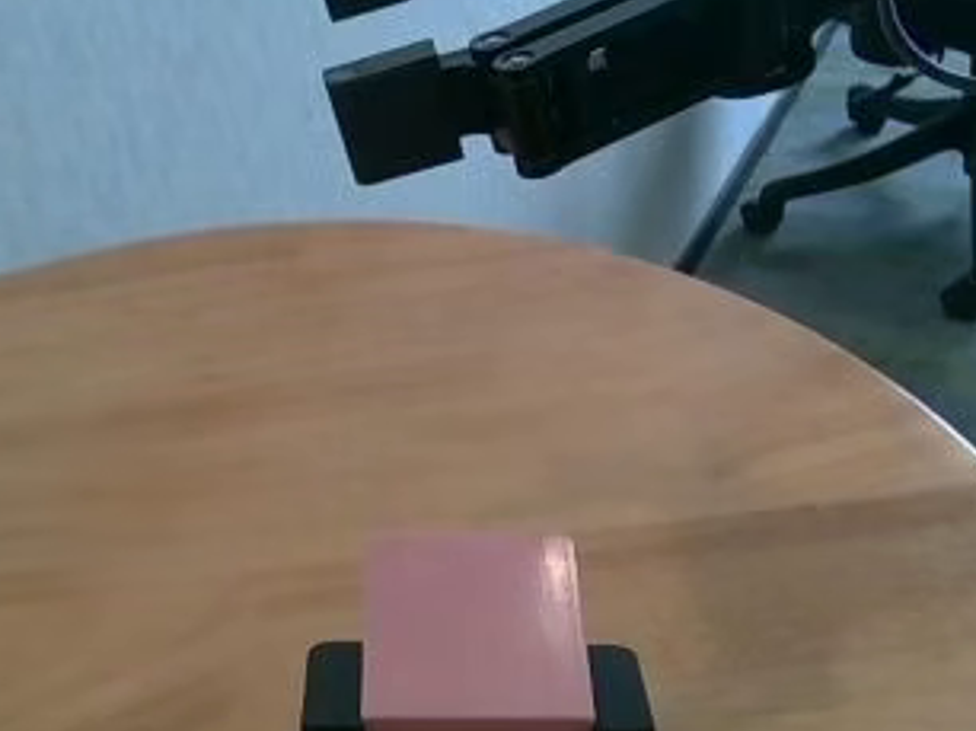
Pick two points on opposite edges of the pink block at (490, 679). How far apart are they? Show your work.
Actual size ≈ 2.9 cm
Endpoints: (365, 679), (588, 679)
Size in pixels = 588 - 365 = 223 px
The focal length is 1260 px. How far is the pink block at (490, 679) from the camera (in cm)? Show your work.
Depth = focal length · actual size / size in pixels = 1260 · 2.9 / 223 = 16.4 cm
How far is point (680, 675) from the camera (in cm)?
33.9
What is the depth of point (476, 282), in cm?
51.6
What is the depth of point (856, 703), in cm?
32.2
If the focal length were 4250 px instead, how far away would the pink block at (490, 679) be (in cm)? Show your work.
Depth = focal length · actual size / size in pixels = 4250 · 2.9 / 223 = 55.3 cm
